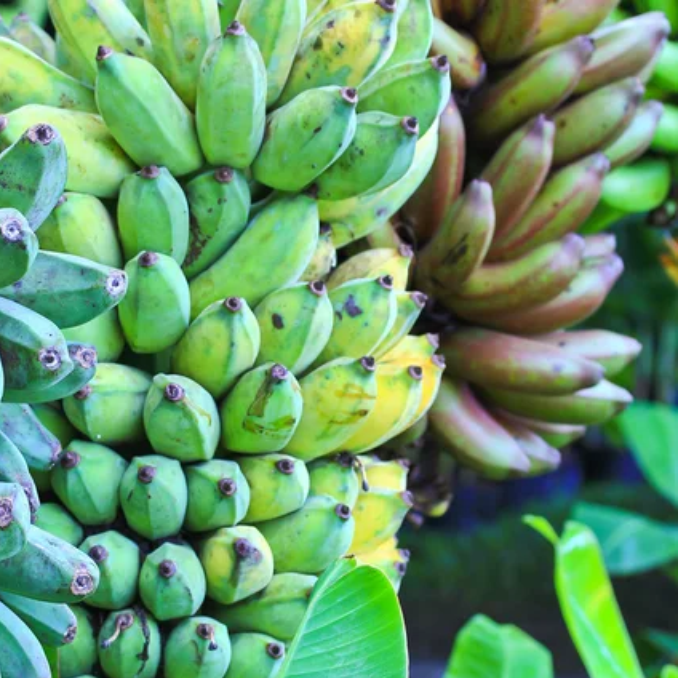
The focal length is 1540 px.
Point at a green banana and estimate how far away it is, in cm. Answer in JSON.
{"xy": [13, 74], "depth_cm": 97.8}
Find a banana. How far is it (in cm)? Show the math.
Pixel: (517, 363)
Opposite edges: (442, 349), (602, 378)
Size in pixels = √((602 - 442)² + (378 - 349)²) = 163 px
Physical size ≈ 11.9 cm
Depth = focal length × physical size / size in pixels = 1540 × 11.9 / 163 = 112.4 cm
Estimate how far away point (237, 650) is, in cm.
95.7
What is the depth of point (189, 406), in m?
0.925
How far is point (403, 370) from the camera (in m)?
1.011
